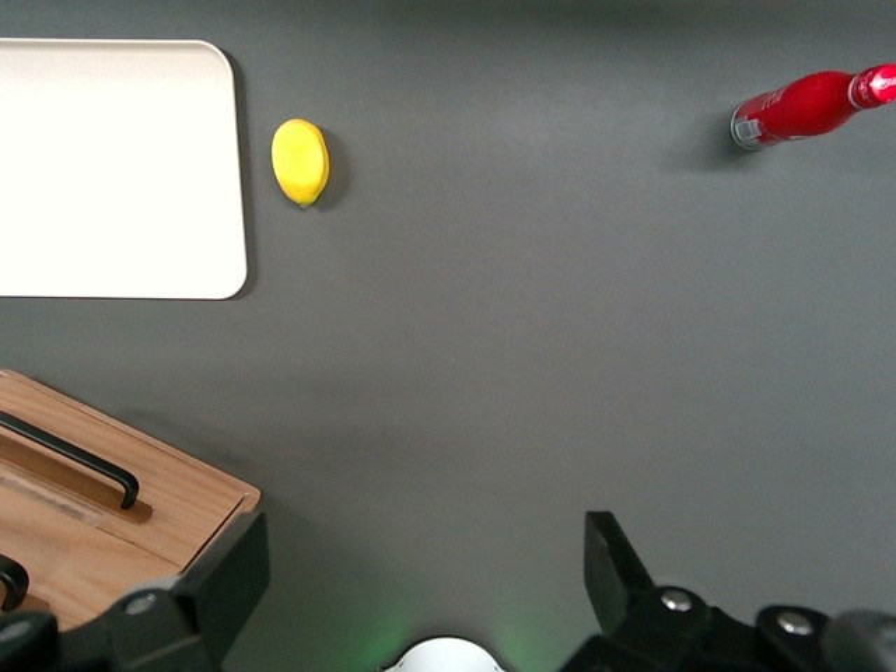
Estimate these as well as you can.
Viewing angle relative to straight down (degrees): 13°
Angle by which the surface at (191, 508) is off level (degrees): 88°
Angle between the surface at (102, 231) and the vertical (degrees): 90°
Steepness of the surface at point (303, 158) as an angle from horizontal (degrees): 6°
